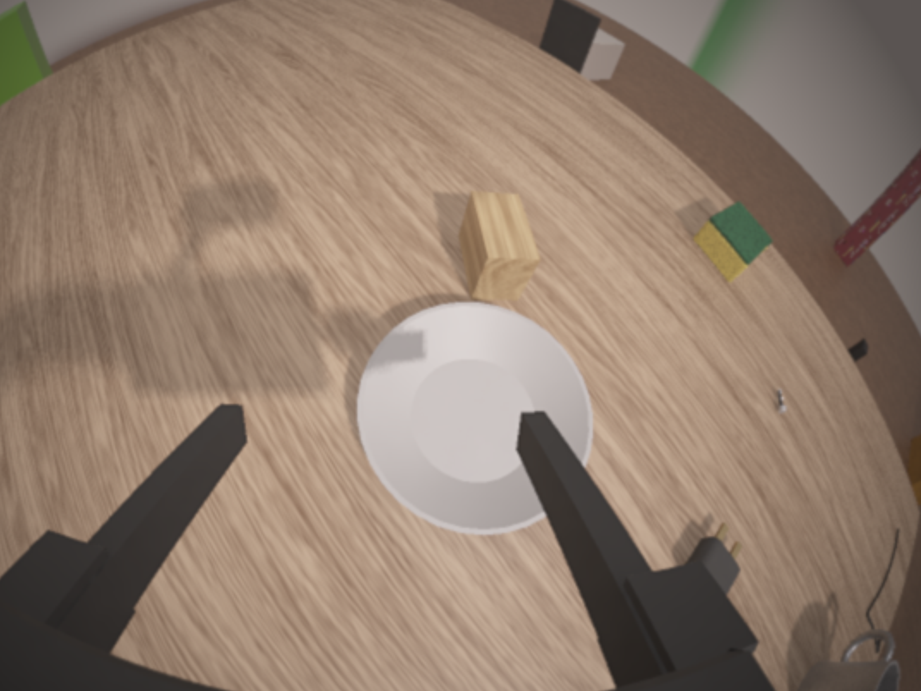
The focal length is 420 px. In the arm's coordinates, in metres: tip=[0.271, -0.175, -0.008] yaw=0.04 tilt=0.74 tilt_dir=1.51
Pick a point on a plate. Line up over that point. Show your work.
Plate: at (466, 413)
Spot straight below the gripper: (374, 461)
Offset right in the image ≈ 0.054 m
Offset up in the image ≈ 0.036 m
Image right, in the arm's axes = (cos(yaw), sin(yaw)) = (cos(0.04), sin(0.04)) = (0.999, 0.040)
Image up, in the arm's axes = (-sin(yaw), cos(yaw)) = (-0.040, 0.999)
Move = offset right * image right + offset up * image up = 0.054 * (0.999, 0.040) + 0.036 * (-0.040, 0.999) = (0.053, 0.038) m
New position = tip + move = (0.271, -0.175) + (0.053, 0.038) = (0.324, -0.137) m
Distance to move = sqrt(0.053^2 + 0.038^2) = 0.065 m
Lined up before the move (within 0.02 m)? 0.065 >= 0.02, so no
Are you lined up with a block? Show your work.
Block: at (497, 246)
Spot straight below the gripper: (374, 461)
Offset right in the image ≈ 0.070 m
Offset up in the image ≈ 0.132 m
Image right, in the arm's axes = (cos(yaw), sin(yaw)) = (cos(0.04), sin(0.04)) = (0.999, 0.040)
Image up, in the arm's axes = (-sin(yaw), cos(yaw)) = (-0.040, 0.999)
Move = offset right * image right + offset up * image up = 0.070 * (0.999, 0.040) + 0.132 * (-0.040, 0.999) = (0.065, 0.135) m
New position = tip + move = (0.271, -0.175) + (0.065, 0.135) = (0.336, -0.040) m
Distance to move = sqrt(0.065^2 + 0.135^2) = 0.150 m
Lined up (within 0.02 m)? 0.150 >= 0.02, so no
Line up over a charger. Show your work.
Charger: at (719, 557)
Spot straight below the gripper: (374, 461)
Offset right in the image ≈ 0.230 m
Offset up in the image ≈ -0.074 m
Image right, in the arm's axes = (cos(yaw), sin(yaw)) = (cos(0.04), sin(0.04)) = (0.999, 0.040)
Image up, in the arm's axes = (-sin(yaw), cos(yaw)) = (-0.040, 0.999)
Move = offset right * image right + offset up * image up = 0.230 * (0.999, 0.040) + (-0.074) * (-0.040, 0.999) = (0.233, -0.065) m
New position = tip + move = (0.271, -0.175) + (0.233, -0.065) = (0.504, -0.240) m
Distance to move = sqrt(0.233^2 + (-0.065)^2) = 0.242 m
Lined up before the move (within 0.02 m)? 0.242 >= 0.02, so no
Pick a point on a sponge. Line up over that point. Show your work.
Sponge: at (732, 239)
Spot straight below the gripper: (374, 461)
Offset right in the image ≈ 0.344 m
Offset up in the image ≈ 0.207 m
Image right, in the arm's axes = (cos(yaw), sin(yaw)) = (cos(0.04), sin(0.04)) = (0.999, 0.040)
Image up, in the arm's axes = (-sin(yaw), cos(yaw)) = (-0.040, 0.999)
Move = offset right * image right + offset up * image up = 0.344 * (0.999, 0.040) + 0.207 * (-0.040, 0.999) = (0.335, 0.221) m
New position = tip + move = (0.271, -0.175) + (0.335, 0.221) = (0.606, 0.046) m
Distance to move = sqrt(0.335^2 + 0.221^2) = 0.401 m
Lined up before the move (within 0.02 m)? 0.401 >= 0.02, so no
